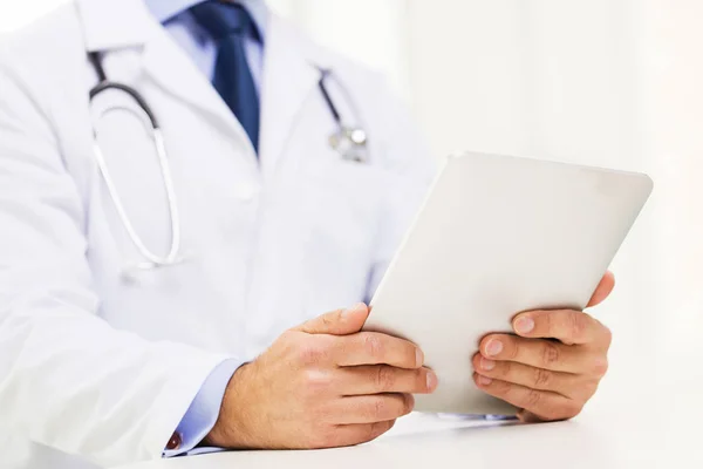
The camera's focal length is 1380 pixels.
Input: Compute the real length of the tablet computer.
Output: 215 mm
